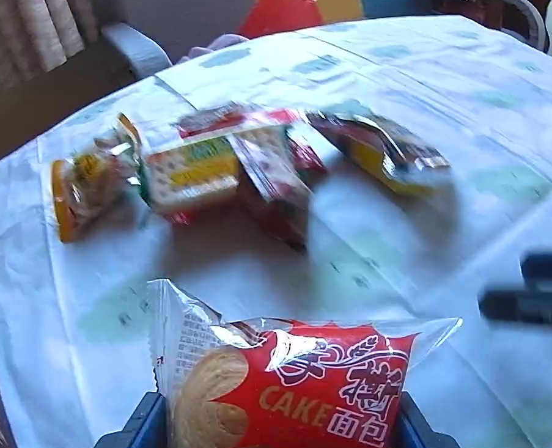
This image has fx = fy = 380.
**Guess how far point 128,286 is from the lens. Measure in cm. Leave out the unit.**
21.4

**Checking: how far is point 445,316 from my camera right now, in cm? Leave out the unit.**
17.2

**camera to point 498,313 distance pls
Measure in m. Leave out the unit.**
0.140

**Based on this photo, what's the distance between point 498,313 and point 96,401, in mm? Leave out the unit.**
199

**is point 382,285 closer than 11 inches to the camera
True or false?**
True

